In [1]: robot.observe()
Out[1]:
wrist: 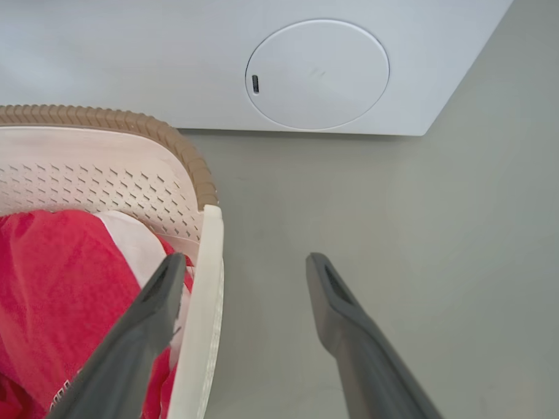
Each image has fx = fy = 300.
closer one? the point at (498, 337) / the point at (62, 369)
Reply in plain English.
Measured from the camera, the closer of the point at (498, 337) and the point at (62, 369) is the point at (62, 369).
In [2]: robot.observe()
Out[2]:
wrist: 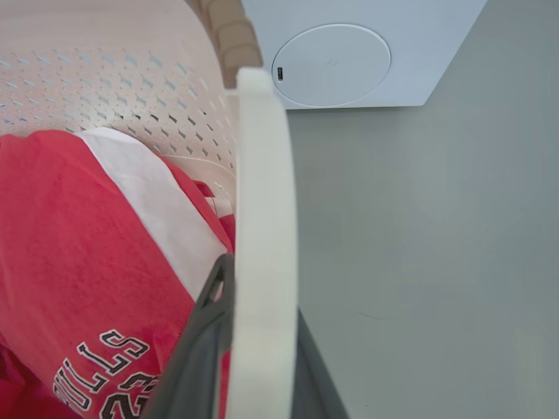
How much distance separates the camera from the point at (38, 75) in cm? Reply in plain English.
From the viewpoint of this photo, the point at (38, 75) is 13.5 centimetres away.
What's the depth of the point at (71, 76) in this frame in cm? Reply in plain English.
From the viewpoint of this photo, the point at (71, 76) is 13.6 centimetres away.
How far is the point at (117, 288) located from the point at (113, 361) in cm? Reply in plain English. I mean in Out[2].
Taking depth into account, the point at (117, 288) and the point at (113, 361) are 3.3 centimetres apart.
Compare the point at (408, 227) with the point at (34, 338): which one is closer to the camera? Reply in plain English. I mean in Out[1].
Between the point at (408, 227) and the point at (34, 338), the lens is nearest to the point at (34, 338).
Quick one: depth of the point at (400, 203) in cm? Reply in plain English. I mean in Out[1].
The point at (400, 203) sits 29.8 centimetres from the camera.
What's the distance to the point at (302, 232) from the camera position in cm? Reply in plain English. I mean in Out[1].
Looking through the camera, the point at (302, 232) is about 29.2 centimetres away.
